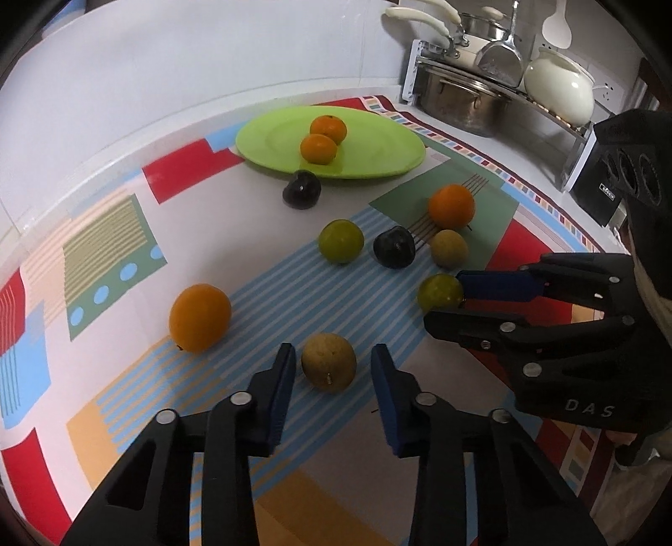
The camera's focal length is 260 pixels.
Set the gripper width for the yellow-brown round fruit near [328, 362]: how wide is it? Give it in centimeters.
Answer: approximately 2.5 cm
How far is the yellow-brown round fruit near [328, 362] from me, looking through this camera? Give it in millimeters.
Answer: approximately 107 mm
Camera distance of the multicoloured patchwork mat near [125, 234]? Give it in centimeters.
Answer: approximately 17.2 cm
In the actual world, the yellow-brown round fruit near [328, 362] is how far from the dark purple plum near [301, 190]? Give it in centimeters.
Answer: approximately 12.9 cm
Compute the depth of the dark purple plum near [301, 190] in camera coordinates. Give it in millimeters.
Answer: approximately 182 mm
